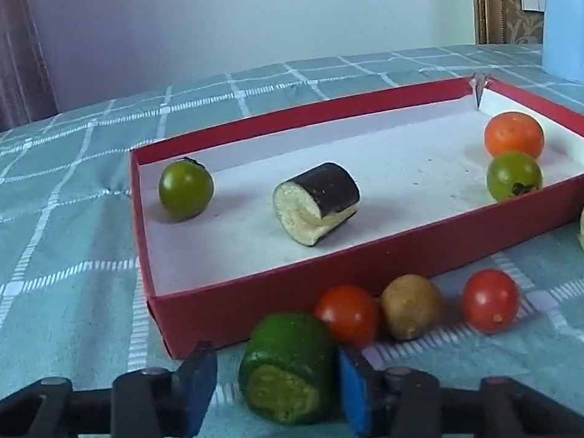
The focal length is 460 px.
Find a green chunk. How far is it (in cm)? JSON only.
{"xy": [288, 377], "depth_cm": 13.3}
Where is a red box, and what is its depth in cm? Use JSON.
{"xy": [370, 257], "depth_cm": 18.4}
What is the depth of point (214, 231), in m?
0.267
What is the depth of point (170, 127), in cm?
46.3
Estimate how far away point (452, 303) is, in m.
0.192
